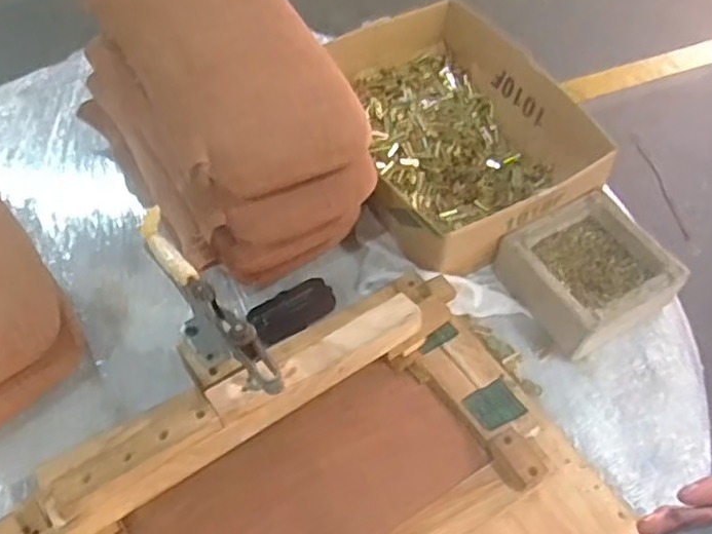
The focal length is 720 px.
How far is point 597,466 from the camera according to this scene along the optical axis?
2.636 feet

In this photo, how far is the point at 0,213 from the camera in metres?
0.852

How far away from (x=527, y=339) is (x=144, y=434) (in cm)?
47.8

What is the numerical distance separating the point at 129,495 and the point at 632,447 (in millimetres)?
550

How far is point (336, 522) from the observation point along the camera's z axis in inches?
26.68

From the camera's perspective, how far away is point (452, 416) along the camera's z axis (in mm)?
774

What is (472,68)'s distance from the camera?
1.153 m

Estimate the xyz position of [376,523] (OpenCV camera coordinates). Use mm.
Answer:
(20, 249, 694)

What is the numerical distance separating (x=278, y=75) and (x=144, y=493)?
48.4 centimetres

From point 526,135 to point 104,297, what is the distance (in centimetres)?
64.7

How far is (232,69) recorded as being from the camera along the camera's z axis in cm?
84.9

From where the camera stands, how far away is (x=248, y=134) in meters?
0.760

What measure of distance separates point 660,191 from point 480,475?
1.773 m

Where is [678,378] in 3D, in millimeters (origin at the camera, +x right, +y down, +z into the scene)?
(392, 135, 880)

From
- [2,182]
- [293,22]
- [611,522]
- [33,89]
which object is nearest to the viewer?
[611,522]

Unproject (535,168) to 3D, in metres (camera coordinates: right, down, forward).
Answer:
(0.262, -0.143, 1.056)

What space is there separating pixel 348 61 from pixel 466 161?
249 mm

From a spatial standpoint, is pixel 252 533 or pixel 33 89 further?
pixel 33 89

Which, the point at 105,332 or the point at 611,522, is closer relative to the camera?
the point at 611,522

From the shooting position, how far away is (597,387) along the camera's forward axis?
871 mm

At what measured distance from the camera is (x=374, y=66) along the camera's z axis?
1134mm

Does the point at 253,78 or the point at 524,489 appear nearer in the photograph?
the point at 524,489

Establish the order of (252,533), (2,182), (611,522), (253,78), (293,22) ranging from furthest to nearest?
(2,182), (293,22), (253,78), (611,522), (252,533)
